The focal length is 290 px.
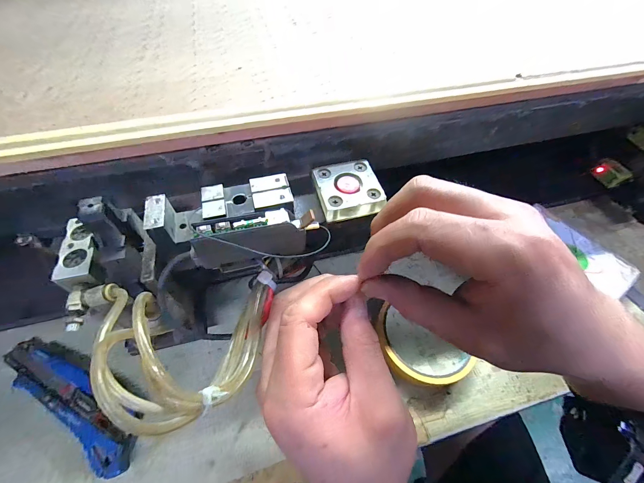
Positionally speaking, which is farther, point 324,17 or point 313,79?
point 324,17

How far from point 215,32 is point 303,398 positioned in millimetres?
300

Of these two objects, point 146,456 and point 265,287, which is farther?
point 146,456

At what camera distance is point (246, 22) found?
0.27 m

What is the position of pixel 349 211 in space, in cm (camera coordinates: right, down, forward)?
(1.8, -2.0, 19.3)

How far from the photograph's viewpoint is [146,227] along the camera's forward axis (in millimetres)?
149

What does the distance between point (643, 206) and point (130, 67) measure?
532 millimetres

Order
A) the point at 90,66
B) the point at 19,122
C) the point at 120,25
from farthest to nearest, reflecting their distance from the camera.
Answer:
1. the point at 120,25
2. the point at 90,66
3. the point at 19,122

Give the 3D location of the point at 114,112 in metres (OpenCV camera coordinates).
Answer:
(-0.128, -0.080, 0.177)

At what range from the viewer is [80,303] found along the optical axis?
14.6cm

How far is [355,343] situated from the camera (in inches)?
6.26

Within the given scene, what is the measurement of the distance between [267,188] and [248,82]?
0.298 feet

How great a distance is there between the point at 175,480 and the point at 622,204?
1.774ft

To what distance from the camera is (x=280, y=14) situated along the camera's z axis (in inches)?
11.40

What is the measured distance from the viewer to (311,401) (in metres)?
0.14

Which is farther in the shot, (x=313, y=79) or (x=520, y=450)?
(x=520, y=450)

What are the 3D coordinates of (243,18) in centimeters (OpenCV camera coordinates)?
(-7.7, -21.8, 28.0)

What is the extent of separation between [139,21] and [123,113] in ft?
0.54

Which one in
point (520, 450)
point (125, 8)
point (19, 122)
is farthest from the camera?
point (520, 450)

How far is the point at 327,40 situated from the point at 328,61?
0.04m

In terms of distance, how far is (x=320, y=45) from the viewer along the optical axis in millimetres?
246

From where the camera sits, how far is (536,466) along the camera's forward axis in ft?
1.48

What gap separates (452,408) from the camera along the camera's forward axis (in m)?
0.25
